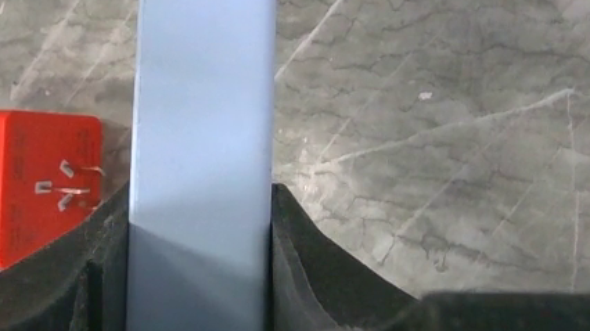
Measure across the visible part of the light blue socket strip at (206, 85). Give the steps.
True size ≈ 2.6 cm
Opposite edges: (136, 83), (271, 87)
Size in pixels = sqrt((271 - 136)^2 + (87 - 83)^2) = 135 px
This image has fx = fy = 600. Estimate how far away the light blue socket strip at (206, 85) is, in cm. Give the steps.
Distance from the camera = focal length * true size / size in pixels = 600 * 2.6 / 135 = 11.6 cm
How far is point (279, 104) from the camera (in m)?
0.241
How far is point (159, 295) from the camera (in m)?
0.113
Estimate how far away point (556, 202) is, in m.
0.199
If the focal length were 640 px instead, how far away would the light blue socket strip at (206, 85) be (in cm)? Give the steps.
Distance from the camera = focal length * true size / size in pixels = 640 * 2.6 / 135 = 12.3 cm
